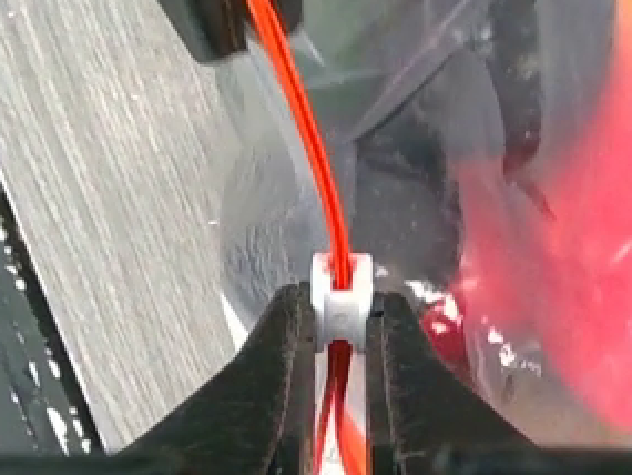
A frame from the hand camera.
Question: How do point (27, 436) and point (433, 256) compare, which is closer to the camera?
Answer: Point (433, 256)

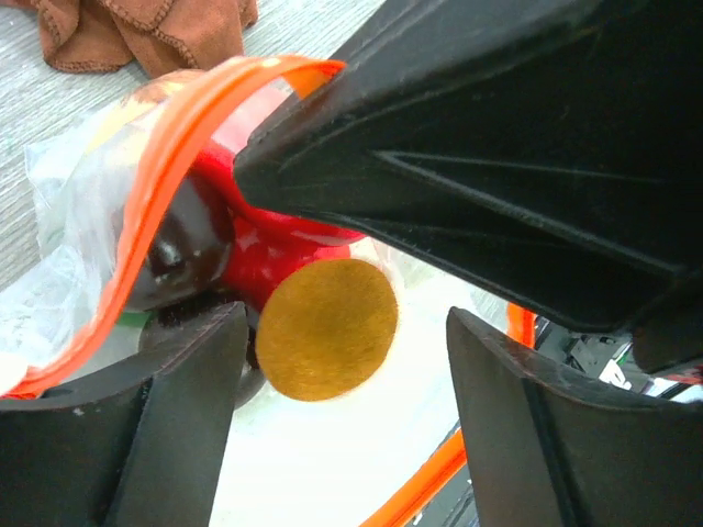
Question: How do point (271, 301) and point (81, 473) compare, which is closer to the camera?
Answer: Point (81, 473)

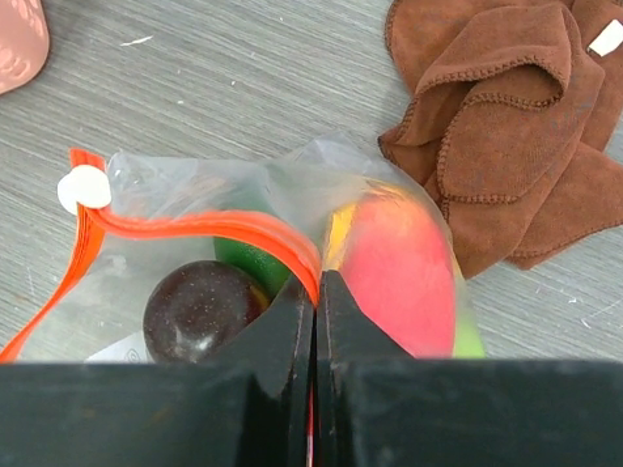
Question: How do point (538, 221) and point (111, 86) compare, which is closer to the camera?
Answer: Point (538, 221)

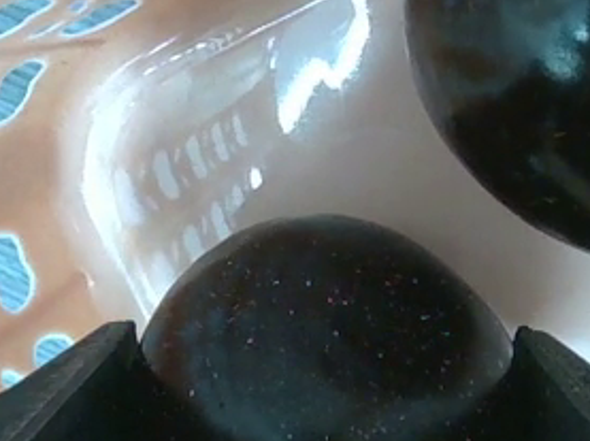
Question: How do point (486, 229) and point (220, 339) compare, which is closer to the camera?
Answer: Point (220, 339)

